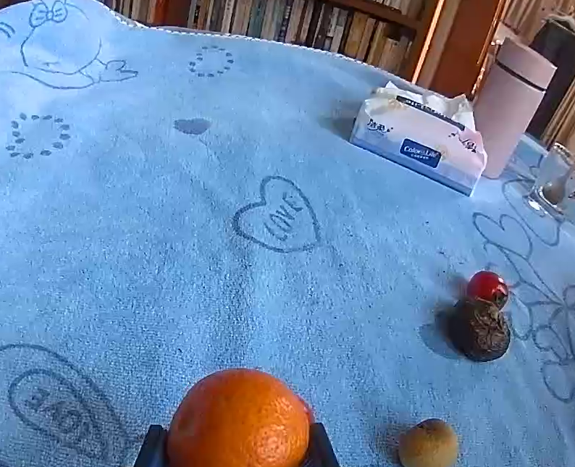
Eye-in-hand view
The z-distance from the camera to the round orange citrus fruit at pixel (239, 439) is 9.1 centimetres.
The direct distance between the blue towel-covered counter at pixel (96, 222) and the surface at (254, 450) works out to 18.9 centimetres.
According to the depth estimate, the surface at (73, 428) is 14.4 centimetres from the camera.
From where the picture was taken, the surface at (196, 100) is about 40.3 centimetres away.
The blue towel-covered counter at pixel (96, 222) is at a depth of 24.0 centimetres.
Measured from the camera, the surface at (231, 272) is 23.7 centimetres away.
